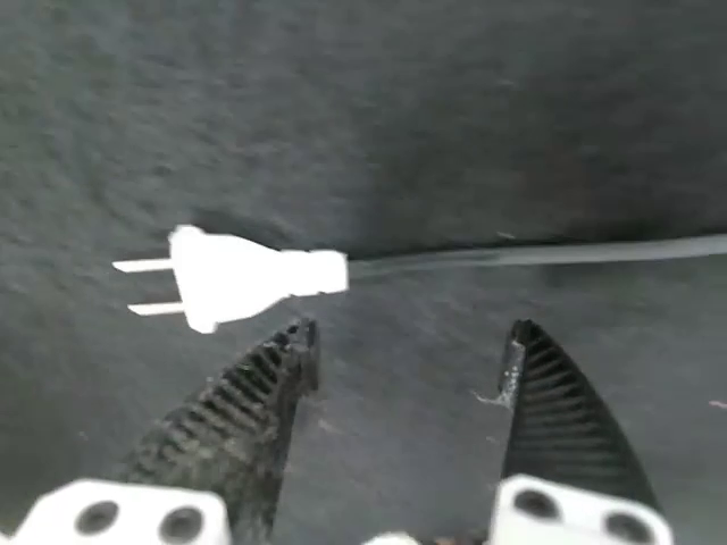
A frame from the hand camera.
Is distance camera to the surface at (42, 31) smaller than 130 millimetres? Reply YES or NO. YES
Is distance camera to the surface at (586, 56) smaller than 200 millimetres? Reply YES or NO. YES
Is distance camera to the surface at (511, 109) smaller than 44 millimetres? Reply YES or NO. NO
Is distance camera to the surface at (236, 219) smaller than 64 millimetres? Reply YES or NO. NO
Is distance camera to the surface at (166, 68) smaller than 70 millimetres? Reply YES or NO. NO
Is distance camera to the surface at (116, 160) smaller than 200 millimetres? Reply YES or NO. YES
